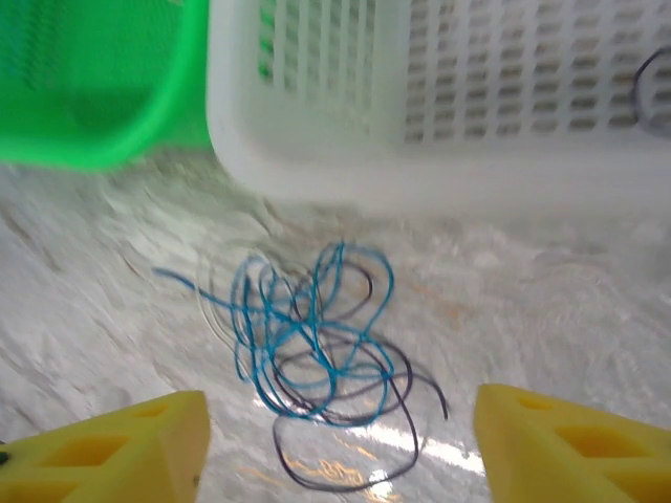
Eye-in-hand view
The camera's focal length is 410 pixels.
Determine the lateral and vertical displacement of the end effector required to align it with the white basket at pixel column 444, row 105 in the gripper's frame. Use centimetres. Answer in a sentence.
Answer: To center the white basket at pixel column 444, row 105 on the tool axis, the gripper moves 5.7 cm to the right and 5.0 cm up.
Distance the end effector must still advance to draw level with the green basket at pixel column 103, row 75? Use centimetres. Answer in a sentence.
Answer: The remaining forward travel before the fingers are even with the green basket at pixel column 103, row 75 is 28.6 cm.
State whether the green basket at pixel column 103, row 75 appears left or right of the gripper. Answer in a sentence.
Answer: Relative to my fingers, the green basket at pixel column 103, row 75 is on my left.
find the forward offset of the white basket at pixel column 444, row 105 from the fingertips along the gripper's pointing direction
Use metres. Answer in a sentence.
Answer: In the gripper's forward direction, the gap from the tips to the white basket at pixel column 444, row 105 measures 0.162 m.
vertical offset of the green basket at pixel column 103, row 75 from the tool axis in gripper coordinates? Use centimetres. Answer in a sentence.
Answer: The up/down move of the end effector in its own frame that lines it up with the green basket at pixel column 103, row 75 is 6.1 cm up.
